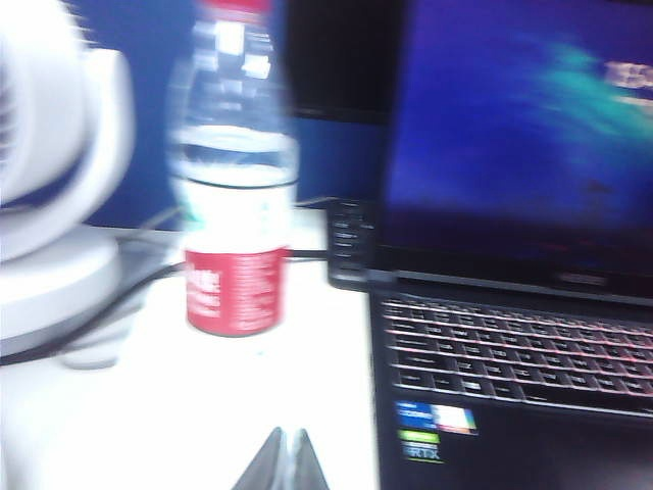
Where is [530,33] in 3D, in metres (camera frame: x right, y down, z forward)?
(0.135, -0.148, 0.322)

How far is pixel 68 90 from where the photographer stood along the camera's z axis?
0.354 meters

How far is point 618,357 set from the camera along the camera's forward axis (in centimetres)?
32.7

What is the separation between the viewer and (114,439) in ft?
0.774

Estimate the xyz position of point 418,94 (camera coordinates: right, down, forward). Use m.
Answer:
(0.061, -0.111, 0.340)

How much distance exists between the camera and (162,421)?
248 mm

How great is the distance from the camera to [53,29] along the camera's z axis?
1.099ft

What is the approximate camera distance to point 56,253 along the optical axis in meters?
0.423

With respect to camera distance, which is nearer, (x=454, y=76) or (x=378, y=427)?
(x=378, y=427)

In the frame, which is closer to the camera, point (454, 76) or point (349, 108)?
point (454, 76)

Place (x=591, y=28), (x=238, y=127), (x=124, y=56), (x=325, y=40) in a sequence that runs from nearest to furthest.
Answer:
(x=238, y=127) < (x=591, y=28) < (x=325, y=40) < (x=124, y=56)

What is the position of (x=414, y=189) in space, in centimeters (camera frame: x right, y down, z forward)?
(6.3, -4.5, 36.8)

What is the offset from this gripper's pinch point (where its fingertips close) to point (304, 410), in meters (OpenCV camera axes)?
(-0.008, 0.055, 0.166)

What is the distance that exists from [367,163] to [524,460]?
0.459m

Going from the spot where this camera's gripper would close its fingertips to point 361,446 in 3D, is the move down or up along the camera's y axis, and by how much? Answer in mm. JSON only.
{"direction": "down", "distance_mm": 65}

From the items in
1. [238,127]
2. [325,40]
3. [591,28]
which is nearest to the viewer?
[238,127]

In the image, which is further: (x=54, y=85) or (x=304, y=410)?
(x=54, y=85)

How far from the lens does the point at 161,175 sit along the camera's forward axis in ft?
2.020

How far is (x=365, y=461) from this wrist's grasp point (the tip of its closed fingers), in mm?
154

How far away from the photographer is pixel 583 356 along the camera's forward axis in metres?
0.326

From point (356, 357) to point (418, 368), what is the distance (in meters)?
0.042

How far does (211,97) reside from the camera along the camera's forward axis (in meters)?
0.230

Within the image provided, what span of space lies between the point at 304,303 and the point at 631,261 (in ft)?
0.894

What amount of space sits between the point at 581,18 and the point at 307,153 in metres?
0.371

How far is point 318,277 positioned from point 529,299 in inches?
7.14

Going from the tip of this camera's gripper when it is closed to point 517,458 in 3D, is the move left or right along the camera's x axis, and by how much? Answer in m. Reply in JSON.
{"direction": "right", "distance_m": 0.102}

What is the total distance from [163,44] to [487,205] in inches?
16.71
